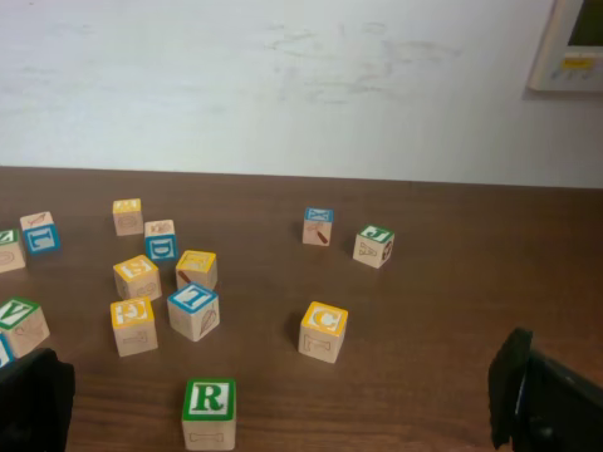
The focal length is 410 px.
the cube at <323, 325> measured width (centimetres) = 3
